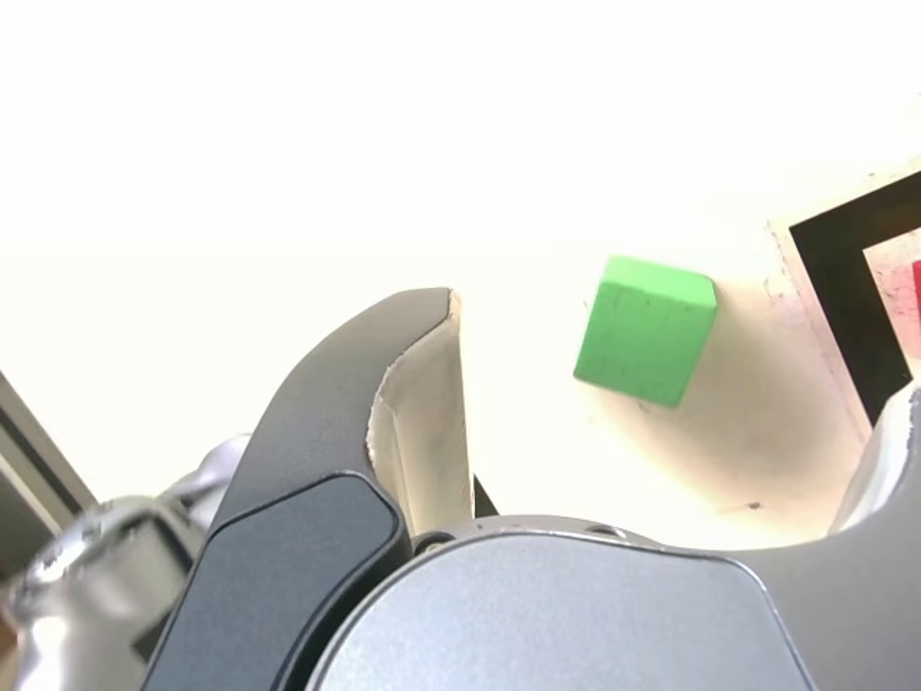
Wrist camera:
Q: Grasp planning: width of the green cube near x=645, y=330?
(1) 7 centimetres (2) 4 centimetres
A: (2) 4 centimetres
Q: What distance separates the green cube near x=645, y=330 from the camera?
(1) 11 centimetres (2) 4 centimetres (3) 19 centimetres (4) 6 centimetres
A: (3) 19 centimetres
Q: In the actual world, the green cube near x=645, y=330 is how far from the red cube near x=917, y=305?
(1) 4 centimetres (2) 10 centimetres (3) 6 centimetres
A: (2) 10 centimetres
